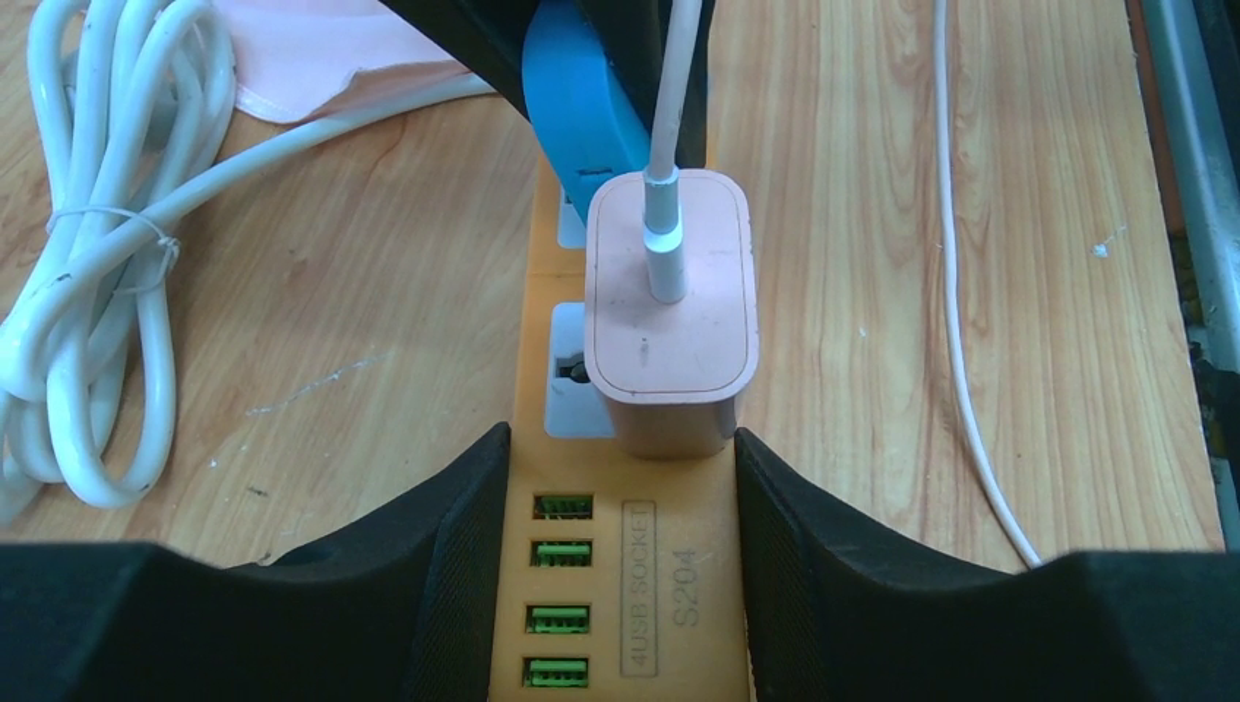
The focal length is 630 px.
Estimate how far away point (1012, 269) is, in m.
0.18
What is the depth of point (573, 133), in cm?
11.1
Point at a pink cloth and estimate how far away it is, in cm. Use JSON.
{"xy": [334, 54], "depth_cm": 23.7}
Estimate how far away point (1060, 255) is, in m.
0.18
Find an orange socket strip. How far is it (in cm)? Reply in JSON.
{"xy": [660, 650], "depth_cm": 11.7}
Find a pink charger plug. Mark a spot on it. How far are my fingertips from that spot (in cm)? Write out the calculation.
Where the fingertips would meet: pixel (628, 436), depth ≈ 14.9 cm
Pink charger plug: pixel (668, 351), depth ≈ 9.7 cm
Forward = object depth - fingertip depth = 9.7 - 14.9 = -5.2 cm
Right of the fingertips ≈ 0.6 cm
Down from the fingertips ≈ -1.9 cm
Total distance = √(forward² + right² + down²) = √((-5.2)² + 0.6² + (-1.9)²) = 5.6 cm
